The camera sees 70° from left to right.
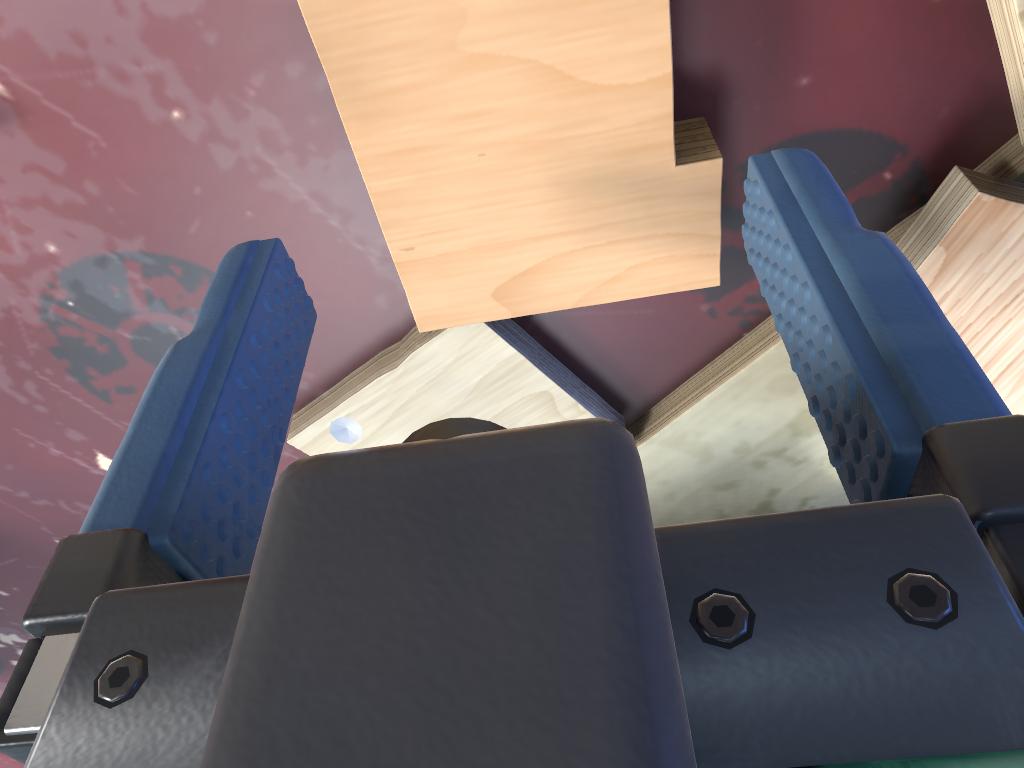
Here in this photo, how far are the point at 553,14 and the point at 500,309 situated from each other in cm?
7.1

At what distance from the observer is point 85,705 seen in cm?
6.0

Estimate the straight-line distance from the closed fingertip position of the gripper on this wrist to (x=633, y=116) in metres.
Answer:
0.046

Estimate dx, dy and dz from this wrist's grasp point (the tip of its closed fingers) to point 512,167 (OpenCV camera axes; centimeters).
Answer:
(0.0, -2.2, 3.2)

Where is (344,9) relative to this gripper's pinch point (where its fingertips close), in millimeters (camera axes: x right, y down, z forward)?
(-31, -44, 9)

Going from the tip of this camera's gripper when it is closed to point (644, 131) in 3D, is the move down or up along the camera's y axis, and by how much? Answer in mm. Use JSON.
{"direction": "up", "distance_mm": 28}

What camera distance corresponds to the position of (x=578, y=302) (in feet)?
0.606

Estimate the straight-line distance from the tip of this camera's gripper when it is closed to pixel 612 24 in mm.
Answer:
48

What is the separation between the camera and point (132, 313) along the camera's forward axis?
8.26 inches

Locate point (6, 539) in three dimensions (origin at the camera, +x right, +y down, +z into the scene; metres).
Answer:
(-0.199, 0.061, 0.289)

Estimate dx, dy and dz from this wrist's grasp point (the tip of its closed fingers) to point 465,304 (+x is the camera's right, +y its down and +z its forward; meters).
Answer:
(-0.012, 0.005, 0.059)

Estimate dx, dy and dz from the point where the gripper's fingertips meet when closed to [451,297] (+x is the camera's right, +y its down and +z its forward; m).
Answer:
(-0.016, 0.003, 0.057)

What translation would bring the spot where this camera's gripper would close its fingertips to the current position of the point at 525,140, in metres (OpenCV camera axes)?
(0.002, -0.027, 0.028)

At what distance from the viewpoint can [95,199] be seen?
0.602 feet

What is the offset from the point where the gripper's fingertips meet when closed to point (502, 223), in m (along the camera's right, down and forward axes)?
(-0.003, -0.012, 0.042)

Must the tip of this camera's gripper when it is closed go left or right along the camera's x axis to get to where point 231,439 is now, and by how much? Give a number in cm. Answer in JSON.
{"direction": "left", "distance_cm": 3.8}

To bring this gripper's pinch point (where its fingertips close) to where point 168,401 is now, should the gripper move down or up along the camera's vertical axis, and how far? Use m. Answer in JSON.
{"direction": "down", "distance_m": 0.027}

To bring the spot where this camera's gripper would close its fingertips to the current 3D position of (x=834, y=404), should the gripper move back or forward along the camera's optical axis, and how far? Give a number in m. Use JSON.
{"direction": "back", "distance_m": 0.037}

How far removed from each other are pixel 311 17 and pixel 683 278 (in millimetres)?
100

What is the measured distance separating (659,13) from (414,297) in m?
0.084
